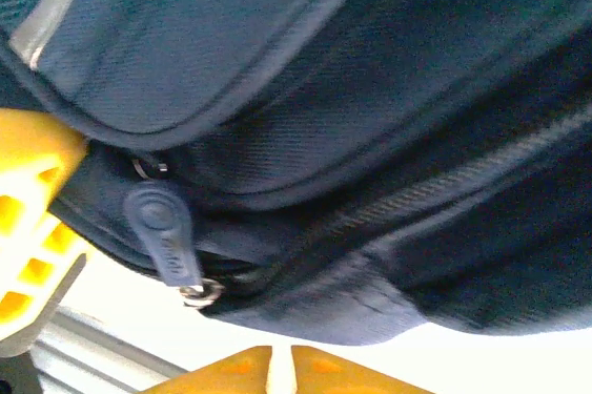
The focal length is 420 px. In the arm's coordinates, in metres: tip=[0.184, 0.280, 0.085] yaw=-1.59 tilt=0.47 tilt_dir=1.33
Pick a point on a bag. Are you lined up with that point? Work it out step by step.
Bag: pixel (369, 136)
Where the gripper would land: (300, 340)
Offset right in the picture ≈ 0.013 m
Offset up in the picture ≈ 0.051 m
Picture right, in the arm's axes = (cos(yaw), sin(yaw)) = (cos(-1.59), sin(-1.59)) = (-0.019, -1.000)
Picture up, in the arm's axes = (-sin(yaw), cos(yaw)) = (1.000, -0.019)
Move = offset right × picture right + offset up × picture up = 0.013 × (-0.019, -1.000) + 0.051 × (1.000, -0.019) = (0.051, -0.014) m
Goal = tip + move = (0.184, 0.280) + (0.051, -0.014) = (0.235, 0.266) m
Distance to move = √(0.051² + (-0.014)²) = 0.053 m
Lined up (within 0.02 m)? 0.053 ≥ 0.02, so no
